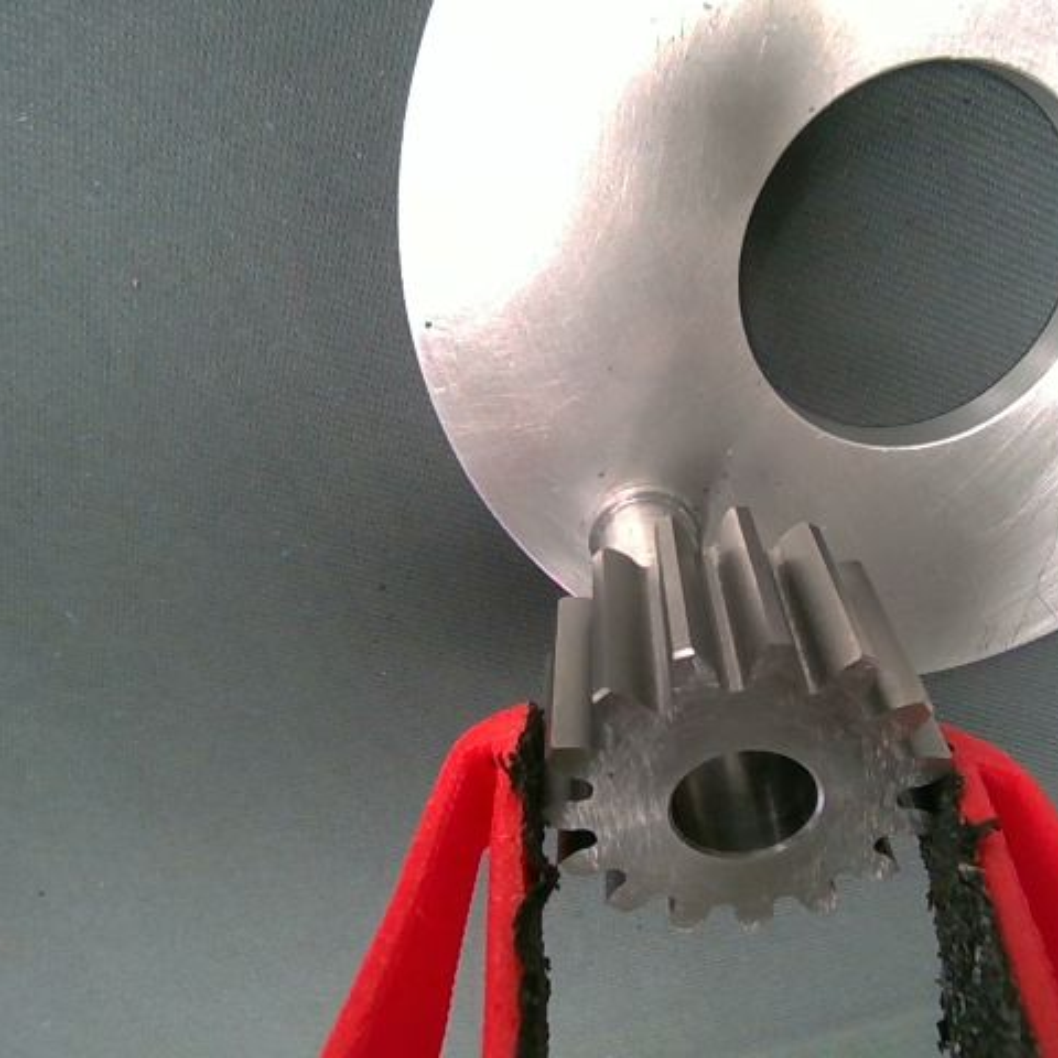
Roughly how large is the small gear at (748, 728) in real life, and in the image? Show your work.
Real size ≈ 4.4 cm
Opposite edges: (745, 923), (753, 520)
Size in the image = √((753 - 745)² + (923 - 520)²) = 403 px
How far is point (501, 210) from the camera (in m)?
0.105
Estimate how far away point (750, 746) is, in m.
0.081
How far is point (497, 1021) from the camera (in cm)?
6.8
